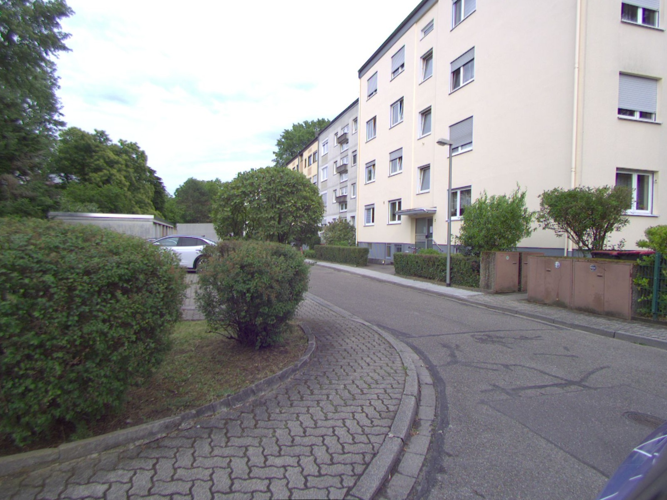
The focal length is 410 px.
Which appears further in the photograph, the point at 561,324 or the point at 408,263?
the point at 408,263

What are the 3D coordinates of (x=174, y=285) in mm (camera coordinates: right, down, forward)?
(-1207, 257, 3095)

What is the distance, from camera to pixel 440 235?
1953 cm

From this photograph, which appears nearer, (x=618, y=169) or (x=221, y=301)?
(x=221, y=301)

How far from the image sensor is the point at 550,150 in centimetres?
1352

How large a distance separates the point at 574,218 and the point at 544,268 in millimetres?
1344

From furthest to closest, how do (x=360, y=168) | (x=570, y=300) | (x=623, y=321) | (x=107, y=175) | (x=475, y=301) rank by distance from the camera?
(x=107, y=175), (x=360, y=168), (x=475, y=301), (x=570, y=300), (x=623, y=321)

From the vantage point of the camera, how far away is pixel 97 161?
44.9 meters

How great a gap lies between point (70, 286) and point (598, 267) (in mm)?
9300

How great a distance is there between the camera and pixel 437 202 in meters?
19.8

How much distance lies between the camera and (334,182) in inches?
1628

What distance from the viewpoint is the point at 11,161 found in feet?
63.6

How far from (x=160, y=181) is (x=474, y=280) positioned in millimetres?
57252

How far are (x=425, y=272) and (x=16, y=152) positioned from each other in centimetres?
1943

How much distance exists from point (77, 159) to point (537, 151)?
4869cm

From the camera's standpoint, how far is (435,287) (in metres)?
13.1

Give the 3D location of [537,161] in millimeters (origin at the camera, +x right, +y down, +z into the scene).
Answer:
(6732, -2815, 13982)

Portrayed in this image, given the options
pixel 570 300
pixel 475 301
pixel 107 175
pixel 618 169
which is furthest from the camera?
pixel 107 175

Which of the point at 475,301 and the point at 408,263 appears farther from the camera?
the point at 408,263

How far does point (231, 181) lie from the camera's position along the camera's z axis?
21.6ft

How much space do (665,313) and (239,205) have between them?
25.8 feet

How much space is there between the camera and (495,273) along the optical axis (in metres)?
11.6

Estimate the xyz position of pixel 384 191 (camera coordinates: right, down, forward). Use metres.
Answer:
(3.09, -3.41, 25.33)
